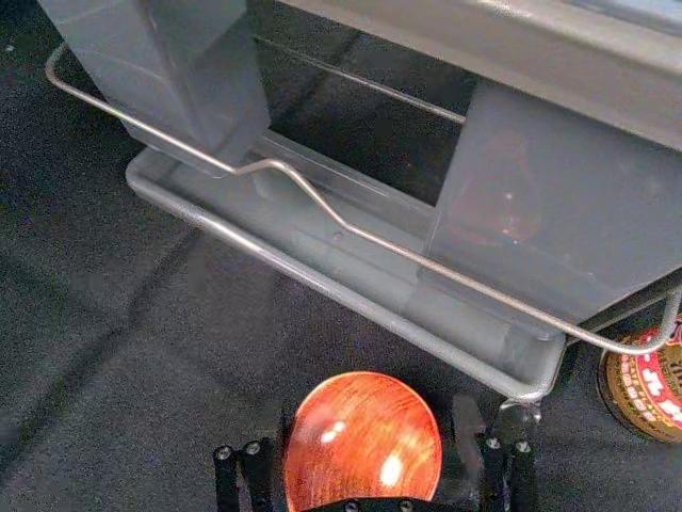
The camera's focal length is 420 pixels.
Please tell me the depth of the point at x=630, y=190 as seen from the camera. approx. 85 millimeters
In this image, which is closer: the point at x=572, y=338 or the point at x=162, y=188? the point at x=572, y=338
Along the viewing direction, how far away is the point at x=421, y=204? approx. 214 millimeters
Please estimate how far the point at x=424, y=162 lies from the point at x=630, y=190. approx. 168 millimeters
What's the distance between the point at x=548, y=169 and the point at x=162, y=188? approx. 189 millimeters
